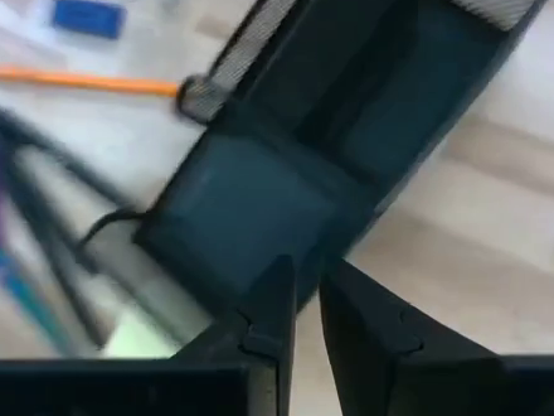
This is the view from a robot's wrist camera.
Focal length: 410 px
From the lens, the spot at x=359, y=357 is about 0.08 m away.
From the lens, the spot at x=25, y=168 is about 0.27 m away.
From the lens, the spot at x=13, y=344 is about 0.28 m away.
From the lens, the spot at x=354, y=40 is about 0.21 m away.
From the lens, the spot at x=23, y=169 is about 0.27 m away.
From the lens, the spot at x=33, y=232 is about 0.26 m away.
